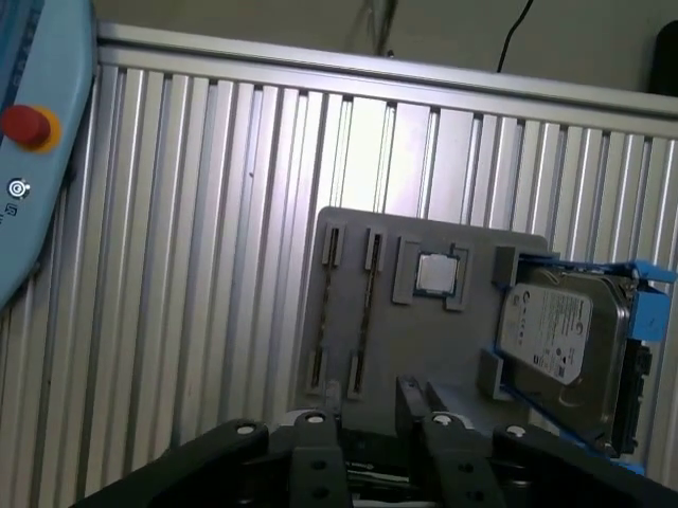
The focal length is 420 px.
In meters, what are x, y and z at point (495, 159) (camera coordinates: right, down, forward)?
(0.139, -0.090, 0.374)

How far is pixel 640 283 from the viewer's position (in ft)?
0.731

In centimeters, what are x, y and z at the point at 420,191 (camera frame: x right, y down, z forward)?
(7.1, -6.0, 37.2)

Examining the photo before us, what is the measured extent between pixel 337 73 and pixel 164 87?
0.502 feet

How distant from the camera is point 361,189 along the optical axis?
0.371 metres

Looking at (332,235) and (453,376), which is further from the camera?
(453,376)

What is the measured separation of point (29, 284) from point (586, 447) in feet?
1.467

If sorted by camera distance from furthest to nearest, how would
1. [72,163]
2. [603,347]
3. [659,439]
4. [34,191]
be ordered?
[659,439], [72,163], [34,191], [603,347]

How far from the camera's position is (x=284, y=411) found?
0.375 m

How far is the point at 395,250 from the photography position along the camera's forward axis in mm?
362

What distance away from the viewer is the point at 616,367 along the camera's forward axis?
8.94 inches

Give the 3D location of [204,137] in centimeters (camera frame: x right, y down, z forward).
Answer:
(-11.9, -10.8, 36.8)

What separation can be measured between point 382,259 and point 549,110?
20.4cm

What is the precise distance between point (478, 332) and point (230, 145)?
0.903 feet

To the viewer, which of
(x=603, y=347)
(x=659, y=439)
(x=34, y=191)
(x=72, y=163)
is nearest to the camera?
(x=603, y=347)

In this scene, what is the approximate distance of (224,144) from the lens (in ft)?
1.202

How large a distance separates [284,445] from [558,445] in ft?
0.227

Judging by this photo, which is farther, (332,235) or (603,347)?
(332,235)

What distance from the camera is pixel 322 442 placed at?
0.101 m

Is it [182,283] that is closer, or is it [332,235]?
[332,235]

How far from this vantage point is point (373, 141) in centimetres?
36.9

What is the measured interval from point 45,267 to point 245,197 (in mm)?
187

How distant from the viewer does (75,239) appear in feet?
1.201
